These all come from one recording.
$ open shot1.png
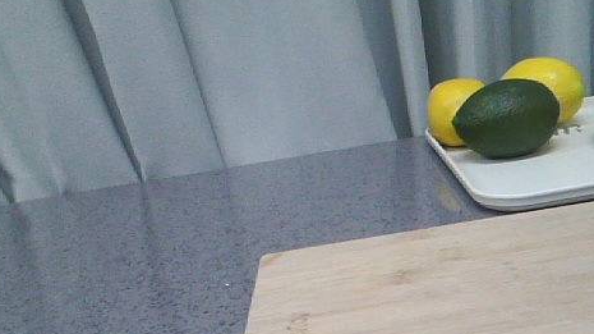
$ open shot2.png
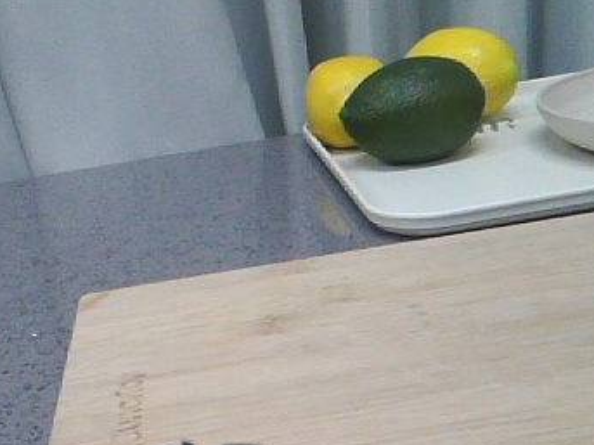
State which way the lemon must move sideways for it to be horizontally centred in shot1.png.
Left.
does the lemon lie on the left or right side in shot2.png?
Right.
